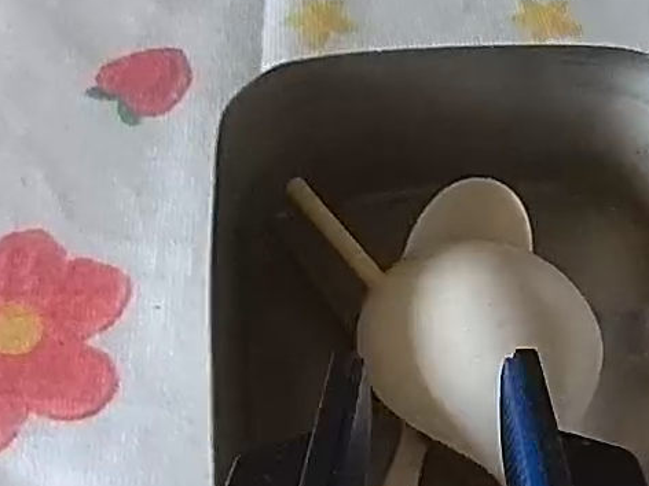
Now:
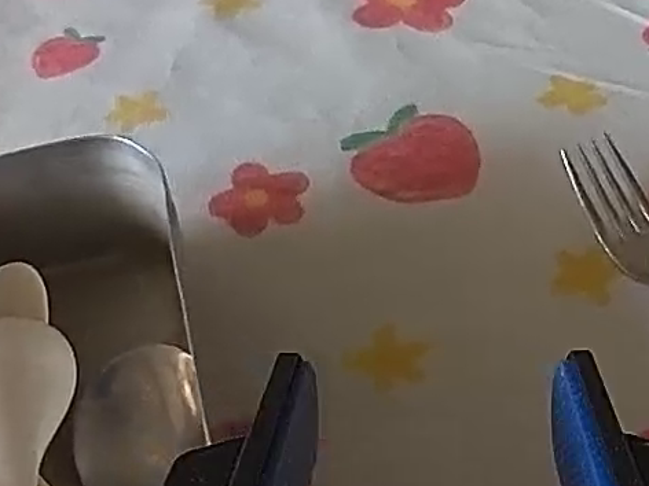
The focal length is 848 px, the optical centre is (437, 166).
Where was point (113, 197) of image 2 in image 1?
[597, 121]
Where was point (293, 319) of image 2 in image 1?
out of view
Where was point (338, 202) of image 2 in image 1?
out of view
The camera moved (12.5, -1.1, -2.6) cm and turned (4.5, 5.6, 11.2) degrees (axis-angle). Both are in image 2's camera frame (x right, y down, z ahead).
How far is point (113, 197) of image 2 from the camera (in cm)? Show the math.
In image 1: (597, 121)
Lens distortion: too large to triangulate
Estimated depth: about 25.4 cm
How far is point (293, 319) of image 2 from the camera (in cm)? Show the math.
In image 1: out of view, so can't triangulate
Estimated depth: about 26.5 cm
